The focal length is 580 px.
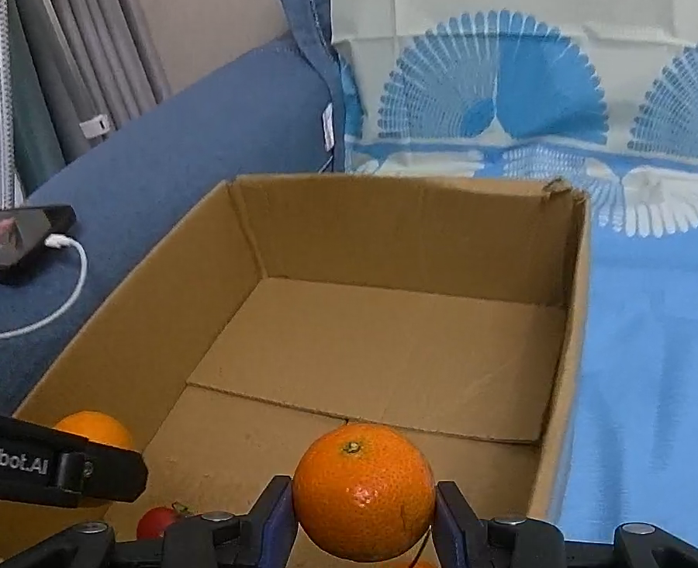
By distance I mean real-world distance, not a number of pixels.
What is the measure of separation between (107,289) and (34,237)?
0.066 meters

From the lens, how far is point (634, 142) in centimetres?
57.2

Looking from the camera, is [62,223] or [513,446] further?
[62,223]

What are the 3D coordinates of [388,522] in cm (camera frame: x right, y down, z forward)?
(0.8, 5.2, 11.9)

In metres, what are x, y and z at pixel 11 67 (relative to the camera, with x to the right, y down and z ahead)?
(-0.481, -0.326, 0.694)

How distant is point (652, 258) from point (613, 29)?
0.256m

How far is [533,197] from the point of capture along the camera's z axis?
0.362m

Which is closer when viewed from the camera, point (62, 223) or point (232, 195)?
point (62, 223)

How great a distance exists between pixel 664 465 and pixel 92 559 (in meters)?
0.342

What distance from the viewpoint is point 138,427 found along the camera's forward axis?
1.234 ft

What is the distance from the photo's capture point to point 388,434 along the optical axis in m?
0.135

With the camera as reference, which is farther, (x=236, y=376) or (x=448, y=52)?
(x=448, y=52)

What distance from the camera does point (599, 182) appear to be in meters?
0.573

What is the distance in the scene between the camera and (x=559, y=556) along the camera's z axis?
0.077m

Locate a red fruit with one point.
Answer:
(157, 523)

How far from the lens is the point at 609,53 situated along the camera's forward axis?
1.781 feet

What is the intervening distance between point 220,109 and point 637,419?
47.8 cm

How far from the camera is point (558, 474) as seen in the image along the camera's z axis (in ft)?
0.672
